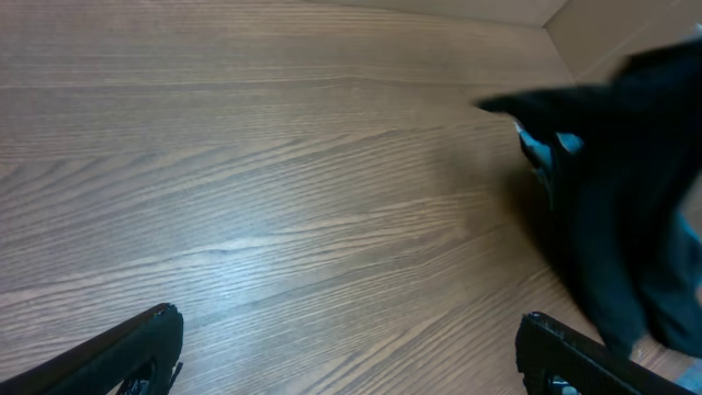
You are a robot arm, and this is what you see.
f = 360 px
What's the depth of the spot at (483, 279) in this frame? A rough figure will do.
Somewhere near 21 inches.
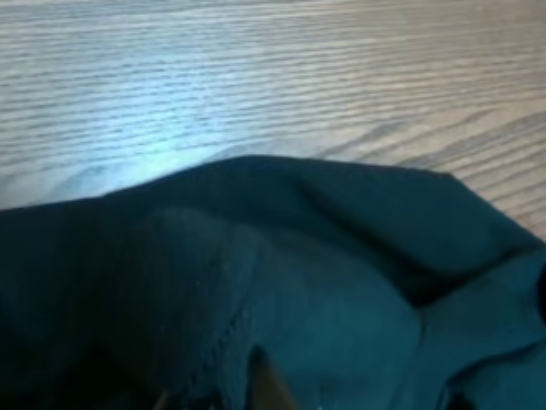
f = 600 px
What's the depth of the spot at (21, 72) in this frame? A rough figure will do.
Somewhere near 12 inches.
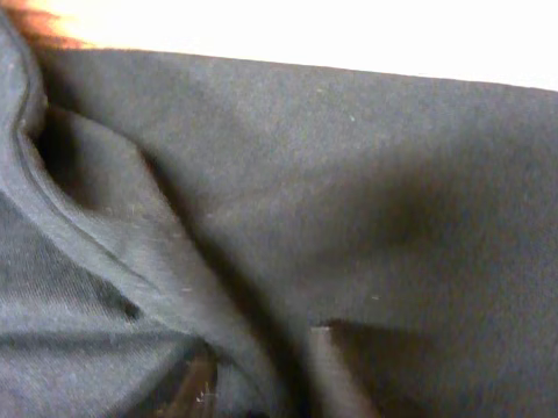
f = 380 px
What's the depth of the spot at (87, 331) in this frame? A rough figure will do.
Somewhere near 4 inches.
